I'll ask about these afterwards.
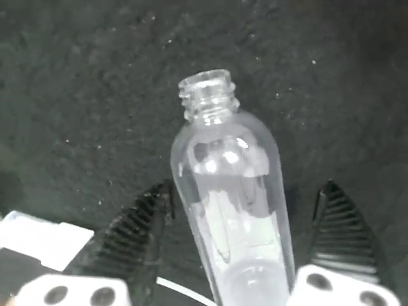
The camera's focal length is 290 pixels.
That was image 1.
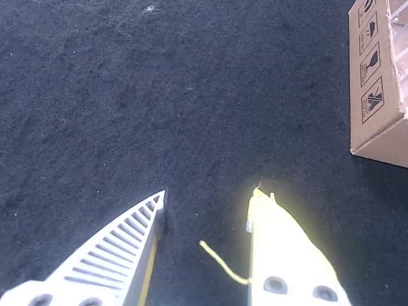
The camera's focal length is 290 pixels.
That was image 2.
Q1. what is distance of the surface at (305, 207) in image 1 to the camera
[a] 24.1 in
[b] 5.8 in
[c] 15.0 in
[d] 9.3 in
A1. [b] 5.8 in

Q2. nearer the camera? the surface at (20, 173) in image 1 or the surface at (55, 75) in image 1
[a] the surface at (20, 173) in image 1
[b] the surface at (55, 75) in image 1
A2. [b] the surface at (55, 75) in image 1

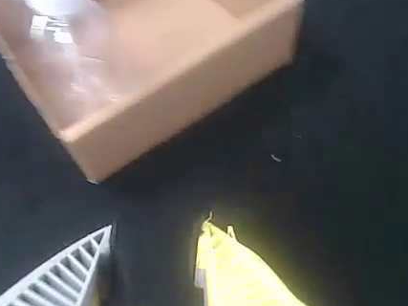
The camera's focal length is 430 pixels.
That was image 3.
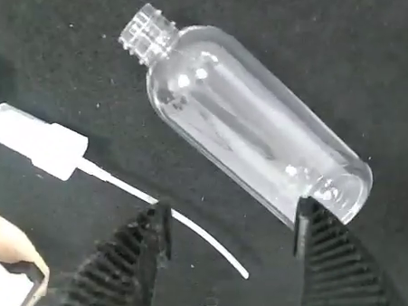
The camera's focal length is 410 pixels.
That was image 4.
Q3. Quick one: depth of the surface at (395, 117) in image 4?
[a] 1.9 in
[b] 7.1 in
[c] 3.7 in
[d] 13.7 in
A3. [b] 7.1 in

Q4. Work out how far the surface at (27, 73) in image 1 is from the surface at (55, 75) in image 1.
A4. 0.5 in.

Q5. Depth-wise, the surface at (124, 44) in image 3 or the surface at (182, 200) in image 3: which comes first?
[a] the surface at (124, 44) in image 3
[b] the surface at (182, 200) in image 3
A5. [b] the surface at (182, 200) in image 3

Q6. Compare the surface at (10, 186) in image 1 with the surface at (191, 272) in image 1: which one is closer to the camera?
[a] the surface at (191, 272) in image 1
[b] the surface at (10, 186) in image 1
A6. [b] the surface at (10, 186) in image 1

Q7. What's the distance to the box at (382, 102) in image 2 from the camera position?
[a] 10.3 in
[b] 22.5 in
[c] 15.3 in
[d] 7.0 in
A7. [d] 7.0 in

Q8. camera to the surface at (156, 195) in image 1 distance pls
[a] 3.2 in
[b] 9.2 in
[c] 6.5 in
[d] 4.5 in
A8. [d] 4.5 in

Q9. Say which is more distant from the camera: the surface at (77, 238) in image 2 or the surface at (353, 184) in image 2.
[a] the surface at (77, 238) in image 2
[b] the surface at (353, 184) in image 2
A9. [b] the surface at (353, 184) in image 2

